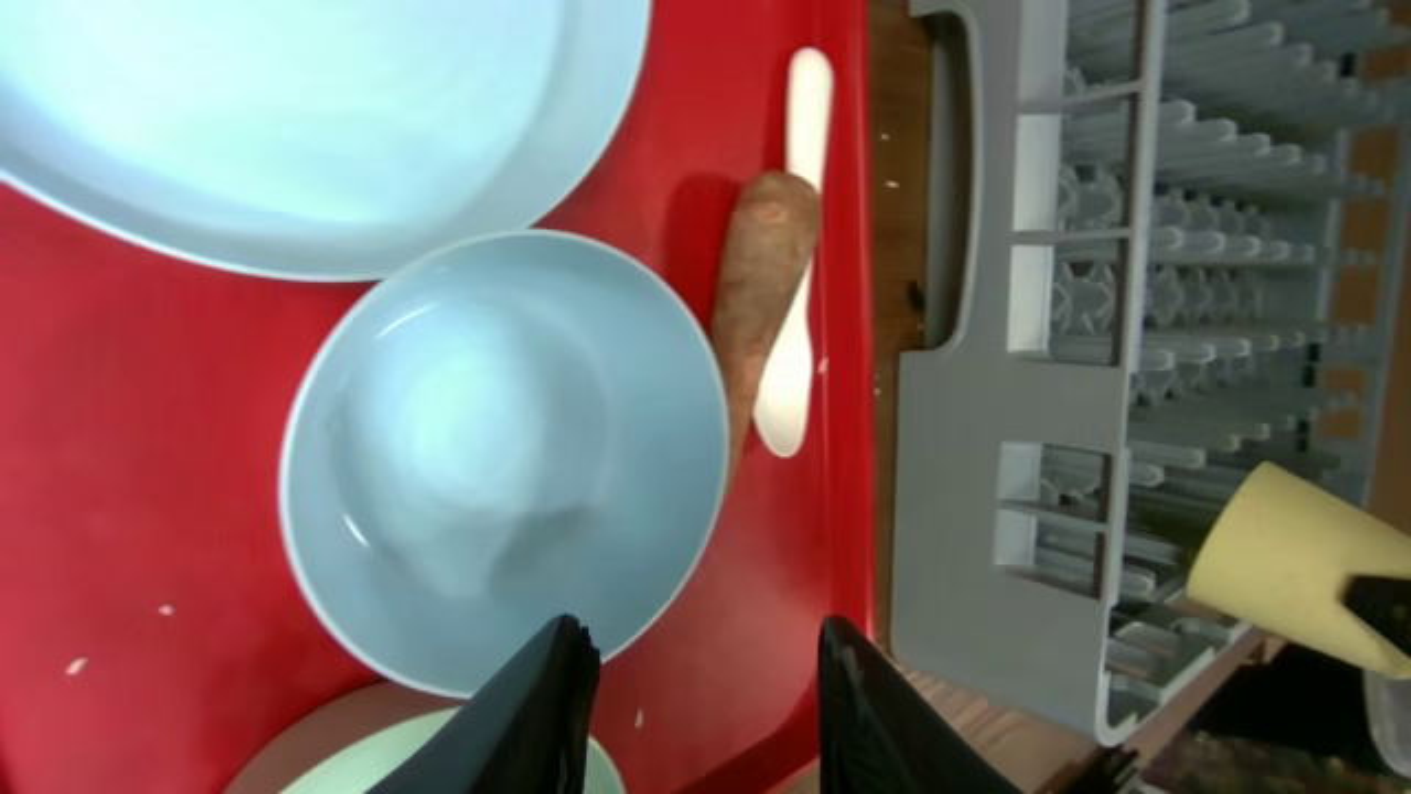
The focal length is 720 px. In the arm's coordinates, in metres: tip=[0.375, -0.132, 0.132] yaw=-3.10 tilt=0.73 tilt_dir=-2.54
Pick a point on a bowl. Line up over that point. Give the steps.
Bowl: at (501, 464)
Where the gripper would land: (411, 476)
Offset right in the image ~ 0.027 m
Offset up in the image ~ 0.001 m
Image right, in the arm's axes = (cos(yaw), sin(yaw)) = (cos(-3.10), sin(-3.10)) = (-0.999, -0.042)
Image up, in the arm's axes = (-sin(yaw), cos(yaw)) = (0.042, -0.999)
Move = offset right * image right + offset up * image up = 0.027 * (-0.999, -0.042) + 0.001 * (0.042, -0.999) = (-0.027, -0.002) m
Target = tip + move = (0.375, -0.132) + (-0.027, -0.002) = (0.348, -0.134) m
Distance to move = sqrt((-0.027)**2 + (-0.002)**2) = 0.027 m
Lined up before the move (within 0.02 m)? 0.027 >= 0.02, so no
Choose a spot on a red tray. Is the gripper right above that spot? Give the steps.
Red tray: at (159, 349)
Where the gripper would land: (411, 476)
Offset right in the image ~ -0.056 m
Offset up in the image ~ 0.037 m
Image right, in the arm's axes = (cos(yaw), sin(yaw)) = (cos(-3.10), sin(-3.10)) = (-0.999, -0.042)
Image up, in the arm's axes = (-sin(yaw), cos(yaw)) = (0.042, -0.999)
Move = offset right * image right + offset up * image up = -0.056 * (-0.999, -0.042) + 0.037 * (0.042, -0.999) = (0.057, -0.035) m
Target = tip + move = (0.375, -0.132) + (0.057, -0.035) = (0.432, -0.167) m
Distance to move = sqrt(0.057**2 + (-0.035)**2) = 0.067 m
Lined up (within 0.02 m)? 0.067 >= 0.02, so no
